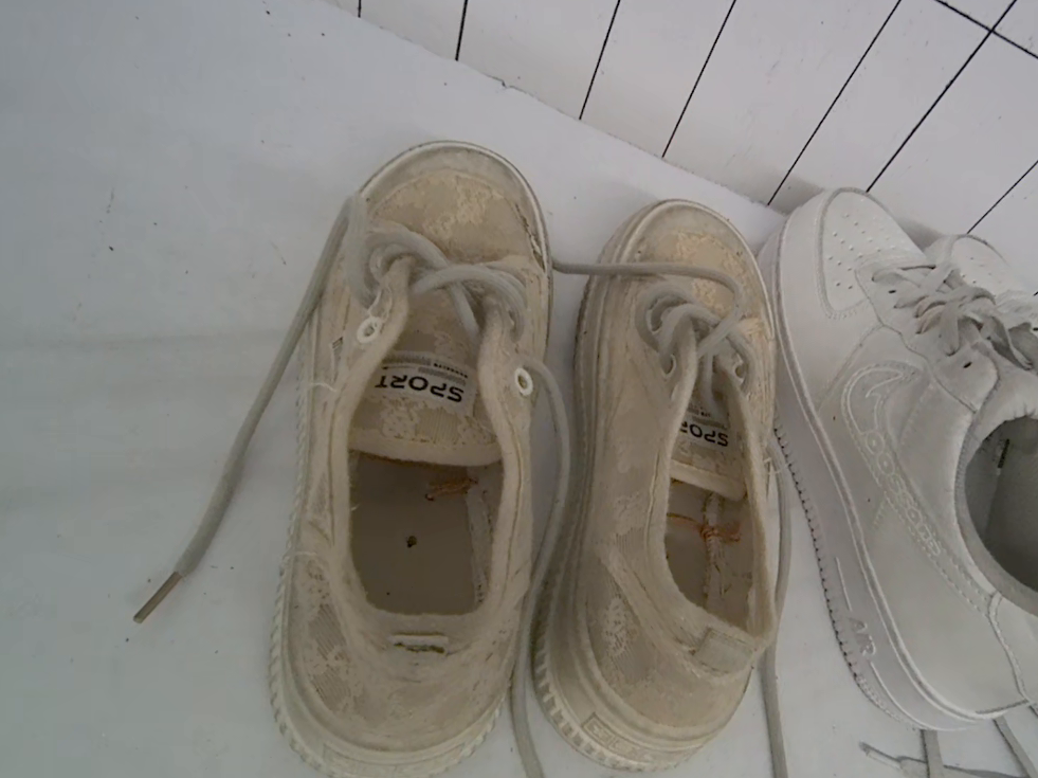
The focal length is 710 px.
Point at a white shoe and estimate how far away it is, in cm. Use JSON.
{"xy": [983, 613], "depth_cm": 26.5}
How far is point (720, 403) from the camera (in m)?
0.279
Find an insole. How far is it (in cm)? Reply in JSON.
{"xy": [419, 507], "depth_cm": 26.1}
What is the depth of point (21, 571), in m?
0.226
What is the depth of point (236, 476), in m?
0.263
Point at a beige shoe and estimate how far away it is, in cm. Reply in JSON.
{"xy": [658, 595], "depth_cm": 21.9}
